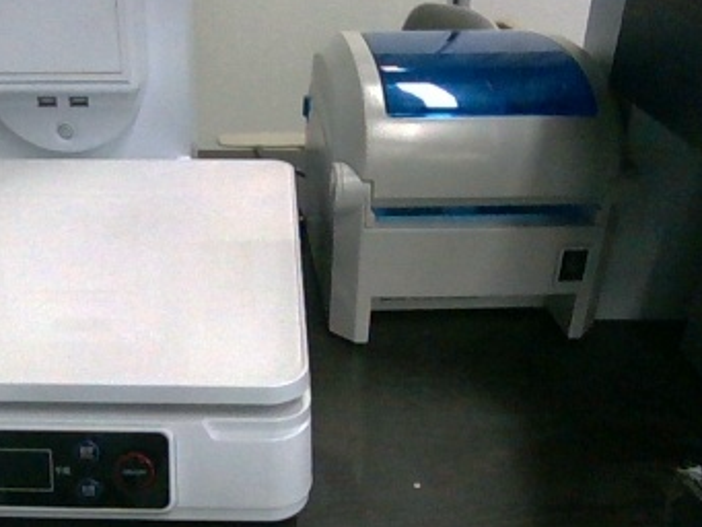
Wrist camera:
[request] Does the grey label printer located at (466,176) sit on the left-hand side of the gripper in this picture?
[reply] Nope
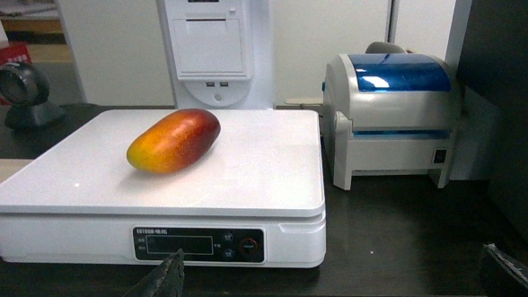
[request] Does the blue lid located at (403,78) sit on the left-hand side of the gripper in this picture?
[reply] Nope
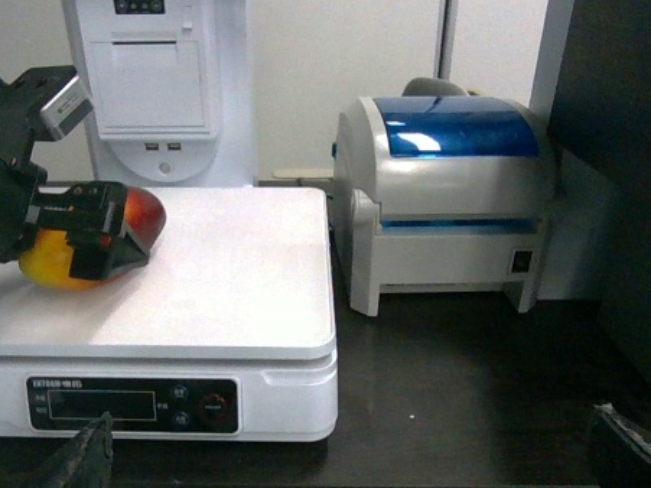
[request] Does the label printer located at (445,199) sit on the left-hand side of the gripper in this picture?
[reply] Nope
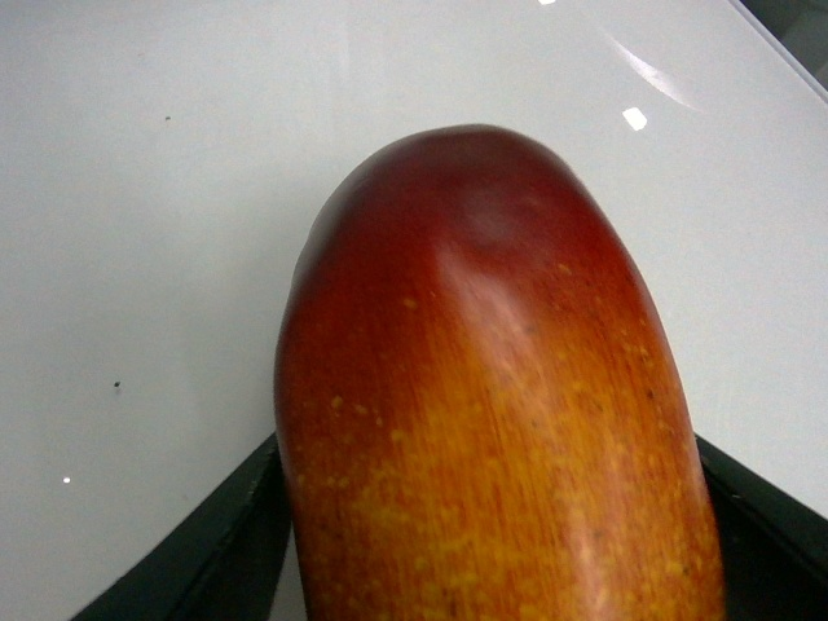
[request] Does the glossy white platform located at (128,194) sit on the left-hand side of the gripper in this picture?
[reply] Yep
